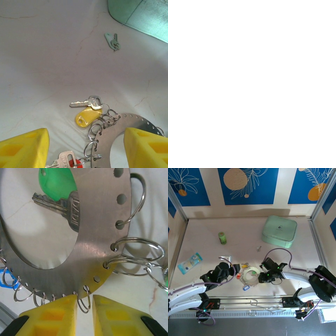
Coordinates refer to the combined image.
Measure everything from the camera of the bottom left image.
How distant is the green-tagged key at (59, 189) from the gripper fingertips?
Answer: about 7.5 centimetres
